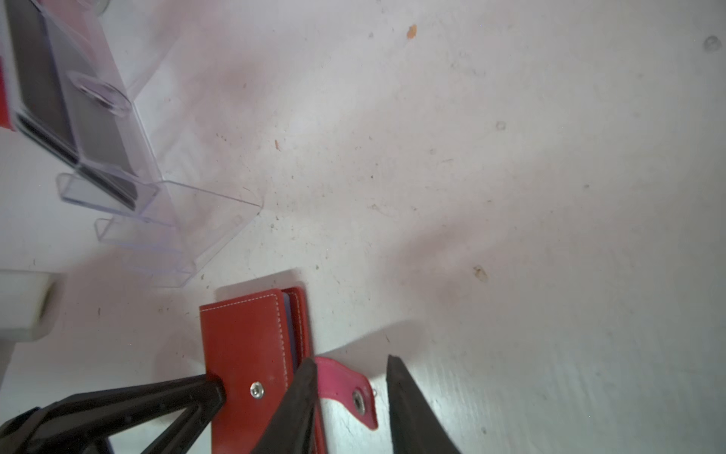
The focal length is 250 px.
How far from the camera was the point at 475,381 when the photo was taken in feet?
0.400

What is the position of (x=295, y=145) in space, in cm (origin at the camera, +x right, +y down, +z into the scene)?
(-3.7, -5.3, 17.6)

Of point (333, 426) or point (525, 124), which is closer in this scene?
point (525, 124)

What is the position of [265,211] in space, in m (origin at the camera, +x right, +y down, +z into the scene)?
(-0.059, -0.010, 0.181)

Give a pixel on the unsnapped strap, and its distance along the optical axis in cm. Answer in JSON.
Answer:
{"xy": [345, 379], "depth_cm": 14.4}

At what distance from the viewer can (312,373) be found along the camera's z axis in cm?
8.4

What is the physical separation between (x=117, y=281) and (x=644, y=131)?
380mm

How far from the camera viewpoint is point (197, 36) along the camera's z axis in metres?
0.232

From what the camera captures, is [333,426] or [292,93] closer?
[333,426]

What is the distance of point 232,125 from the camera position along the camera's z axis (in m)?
0.203

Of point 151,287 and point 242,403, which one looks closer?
point 242,403

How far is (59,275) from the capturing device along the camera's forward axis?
0.287m

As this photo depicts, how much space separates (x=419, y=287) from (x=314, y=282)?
64 mm

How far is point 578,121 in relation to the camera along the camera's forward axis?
0.381 feet

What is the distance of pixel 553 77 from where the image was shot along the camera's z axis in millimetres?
122

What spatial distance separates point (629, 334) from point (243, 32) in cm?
29.6

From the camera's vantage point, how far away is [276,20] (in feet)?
0.643

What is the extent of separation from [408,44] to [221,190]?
0.533 feet
